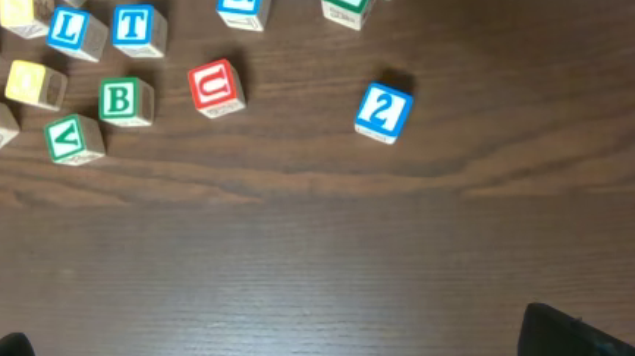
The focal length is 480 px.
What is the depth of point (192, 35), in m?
0.370
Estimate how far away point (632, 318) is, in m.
0.300
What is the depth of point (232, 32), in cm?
36.4
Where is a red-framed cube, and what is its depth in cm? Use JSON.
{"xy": [217, 95], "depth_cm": 33.2}
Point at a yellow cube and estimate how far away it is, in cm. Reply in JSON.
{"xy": [35, 88], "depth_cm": 36.1}
